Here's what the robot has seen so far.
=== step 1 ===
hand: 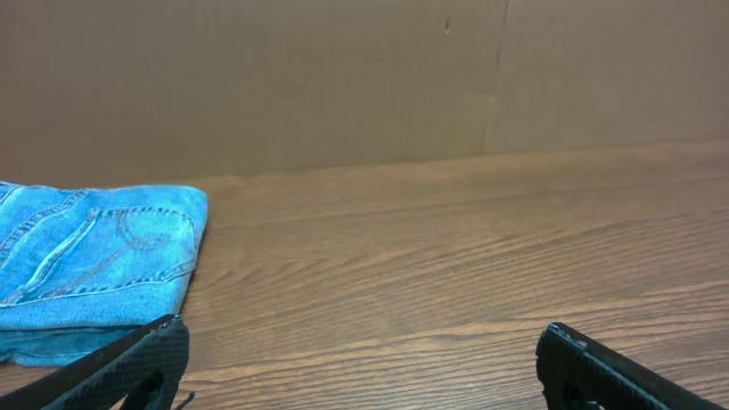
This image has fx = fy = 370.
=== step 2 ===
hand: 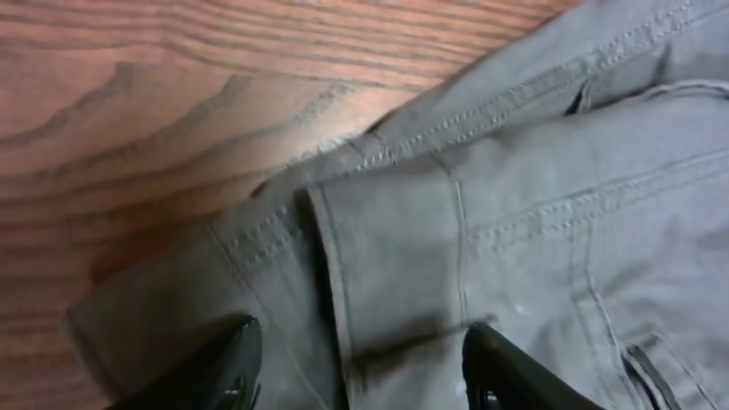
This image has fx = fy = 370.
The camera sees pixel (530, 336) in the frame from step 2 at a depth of 5 inches.
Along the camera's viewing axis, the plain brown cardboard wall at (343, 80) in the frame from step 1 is 22 inches out.
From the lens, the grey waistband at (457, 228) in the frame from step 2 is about 4 inches away.
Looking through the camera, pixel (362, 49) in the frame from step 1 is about 22 inches away.
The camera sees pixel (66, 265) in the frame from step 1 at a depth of 13 inches.
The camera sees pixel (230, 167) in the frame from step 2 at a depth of 4 inches.
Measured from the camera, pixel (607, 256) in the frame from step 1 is 16 inches away.
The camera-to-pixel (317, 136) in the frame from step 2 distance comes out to 5 inches.
